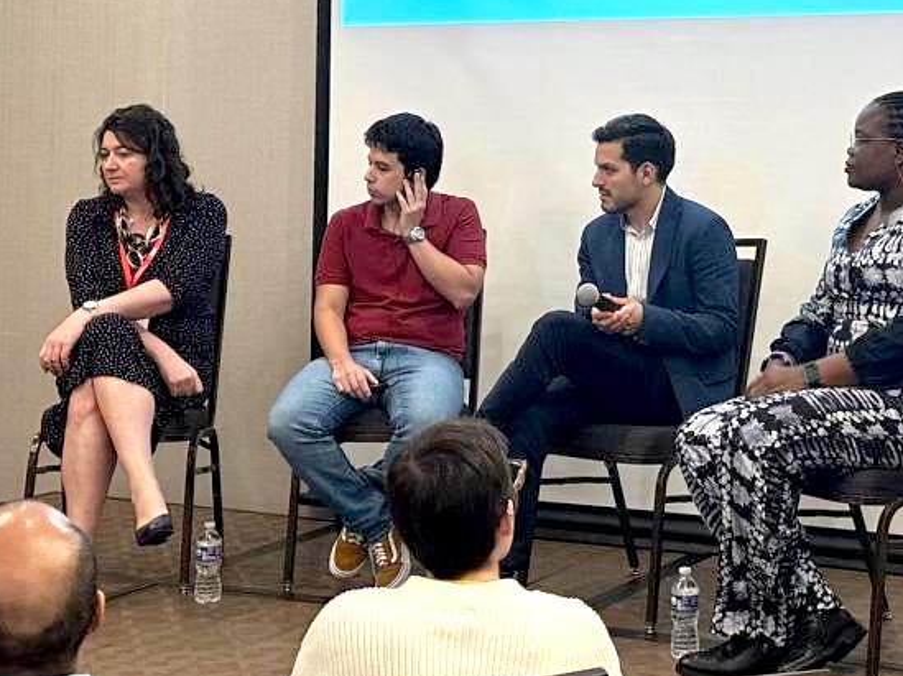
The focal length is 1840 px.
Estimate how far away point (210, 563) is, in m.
4.629
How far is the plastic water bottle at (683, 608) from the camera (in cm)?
397.3
